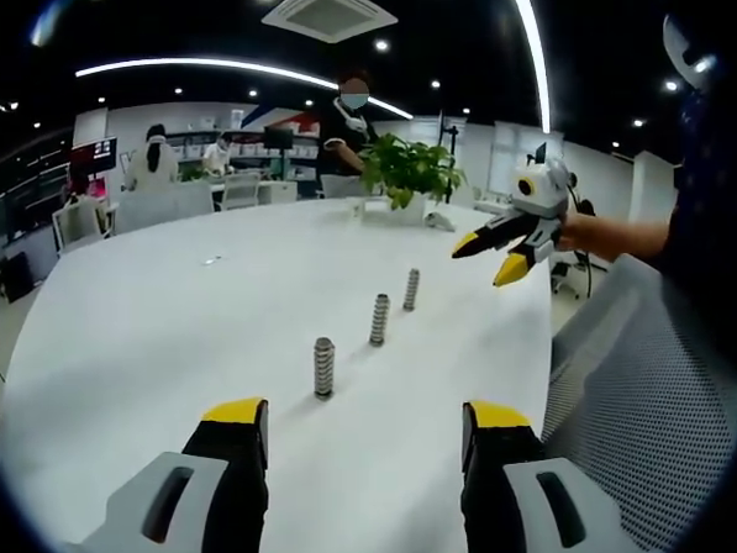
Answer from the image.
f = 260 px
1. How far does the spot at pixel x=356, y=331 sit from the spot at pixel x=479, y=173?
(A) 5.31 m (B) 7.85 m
A
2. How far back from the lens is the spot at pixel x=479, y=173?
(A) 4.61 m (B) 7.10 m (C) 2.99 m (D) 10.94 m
A
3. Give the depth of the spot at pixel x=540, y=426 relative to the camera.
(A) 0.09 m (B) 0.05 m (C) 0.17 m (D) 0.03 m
C
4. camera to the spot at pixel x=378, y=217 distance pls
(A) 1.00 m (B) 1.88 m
A
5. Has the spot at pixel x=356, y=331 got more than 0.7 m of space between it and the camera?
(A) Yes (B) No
B
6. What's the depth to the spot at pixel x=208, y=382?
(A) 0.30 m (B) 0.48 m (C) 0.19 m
C
